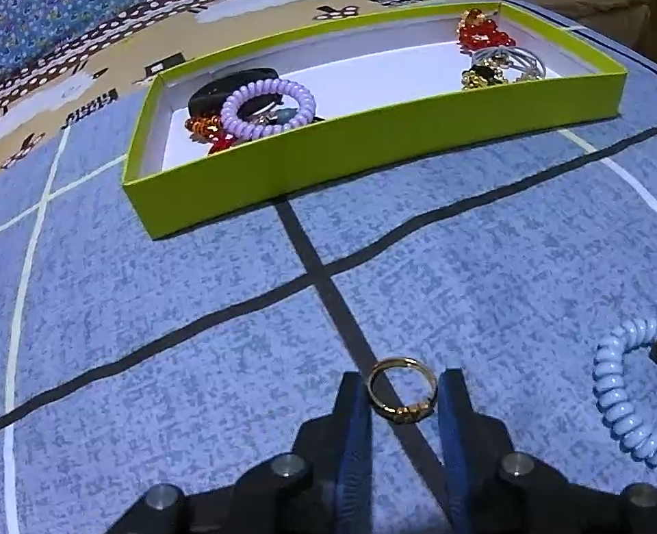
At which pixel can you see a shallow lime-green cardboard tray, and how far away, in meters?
[377, 146], 0.186 meters

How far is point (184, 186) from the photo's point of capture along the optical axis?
0.579 feet

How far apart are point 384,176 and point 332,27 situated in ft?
0.54

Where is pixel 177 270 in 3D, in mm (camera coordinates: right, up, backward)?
(-67, -1, -177)

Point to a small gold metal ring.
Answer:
(401, 397)

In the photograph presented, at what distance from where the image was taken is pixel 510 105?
18.4 centimetres

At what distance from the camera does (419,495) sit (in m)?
0.10

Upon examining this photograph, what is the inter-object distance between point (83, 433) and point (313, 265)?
0.371 feet

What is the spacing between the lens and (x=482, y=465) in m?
0.07

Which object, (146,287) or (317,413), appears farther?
(146,287)

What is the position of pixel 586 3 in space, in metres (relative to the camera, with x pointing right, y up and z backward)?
(0.434, 0.482, -0.538)

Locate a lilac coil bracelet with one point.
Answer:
(267, 107)

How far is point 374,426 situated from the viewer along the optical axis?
0.387 ft

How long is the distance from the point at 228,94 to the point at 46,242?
14.4cm

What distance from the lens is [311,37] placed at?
27.9cm

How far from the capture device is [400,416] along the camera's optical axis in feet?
0.39

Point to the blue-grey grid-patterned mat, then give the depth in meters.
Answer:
(165,284), 0.173 meters

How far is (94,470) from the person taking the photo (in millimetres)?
121

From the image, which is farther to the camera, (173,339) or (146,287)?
(146,287)

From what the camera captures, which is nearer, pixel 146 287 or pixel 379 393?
pixel 379 393

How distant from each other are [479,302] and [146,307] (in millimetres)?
132
